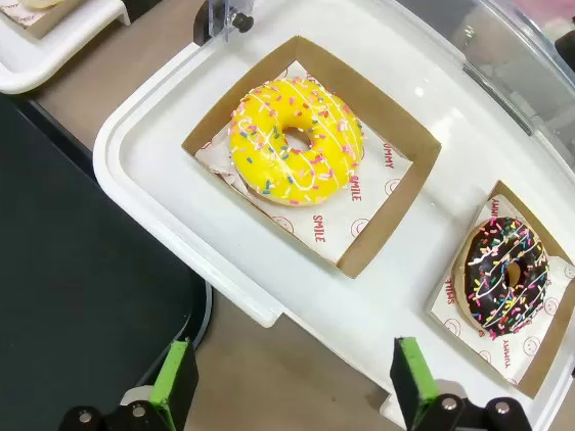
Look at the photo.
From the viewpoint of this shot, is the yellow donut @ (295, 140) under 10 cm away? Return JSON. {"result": false}
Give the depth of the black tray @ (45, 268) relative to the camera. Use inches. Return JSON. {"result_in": 8.9}
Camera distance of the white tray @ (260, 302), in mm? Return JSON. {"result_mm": 219}
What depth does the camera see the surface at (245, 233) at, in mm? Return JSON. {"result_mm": 248}
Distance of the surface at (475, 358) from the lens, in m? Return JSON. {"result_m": 0.256}
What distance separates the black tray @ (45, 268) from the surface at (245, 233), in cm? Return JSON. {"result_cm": 15.2}
